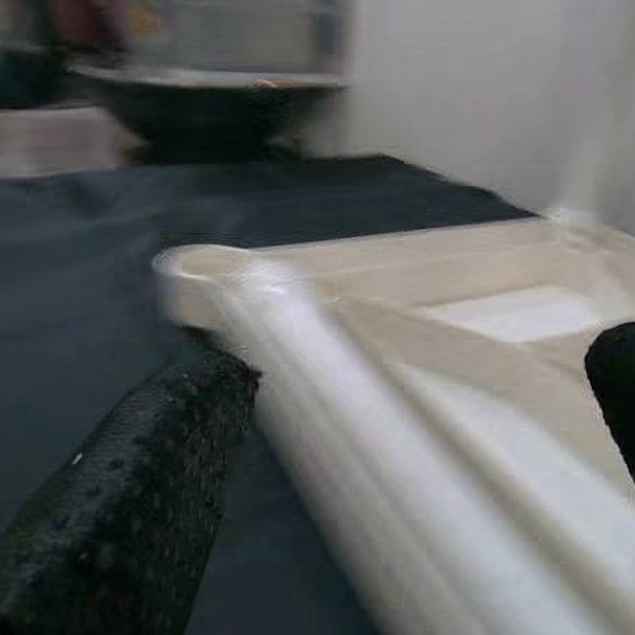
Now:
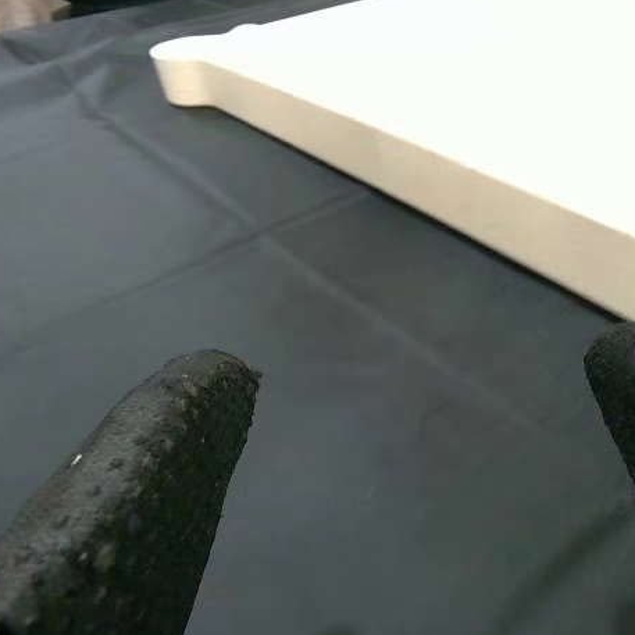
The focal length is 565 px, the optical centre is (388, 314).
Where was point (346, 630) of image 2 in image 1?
out of view
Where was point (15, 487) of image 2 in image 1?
out of view
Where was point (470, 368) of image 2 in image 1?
out of view
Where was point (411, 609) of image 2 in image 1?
out of view
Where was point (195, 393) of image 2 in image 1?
on the gripper
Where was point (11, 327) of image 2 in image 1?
out of view
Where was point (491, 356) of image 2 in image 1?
out of view
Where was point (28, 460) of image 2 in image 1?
out of view
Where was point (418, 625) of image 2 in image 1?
out of view
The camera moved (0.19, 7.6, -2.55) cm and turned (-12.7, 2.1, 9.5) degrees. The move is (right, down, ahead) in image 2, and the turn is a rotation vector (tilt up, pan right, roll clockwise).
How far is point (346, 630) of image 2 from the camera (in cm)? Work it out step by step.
Same point in image 1: out of view, so can't triangulate
Estimated depth ≈ 12.8 cm
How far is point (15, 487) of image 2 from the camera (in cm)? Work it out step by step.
Same point in image 1: out of view, so can't triangulate
Estimated depth ≈ 16.2 cm
